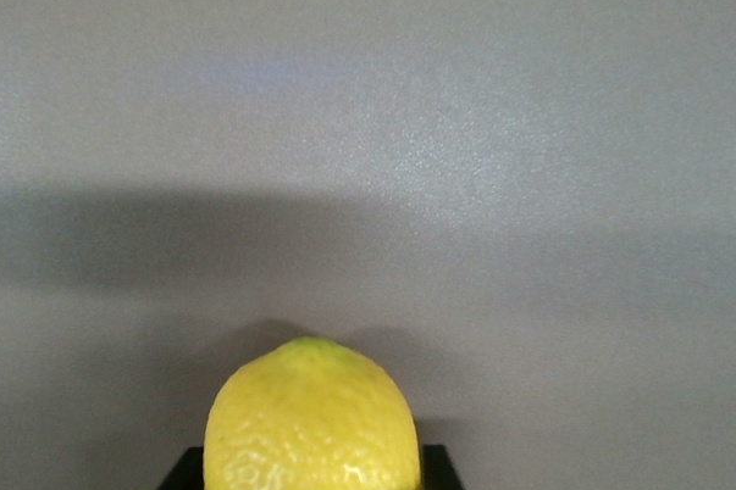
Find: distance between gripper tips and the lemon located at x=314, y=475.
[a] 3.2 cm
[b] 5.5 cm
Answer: [b] 5.5 cm
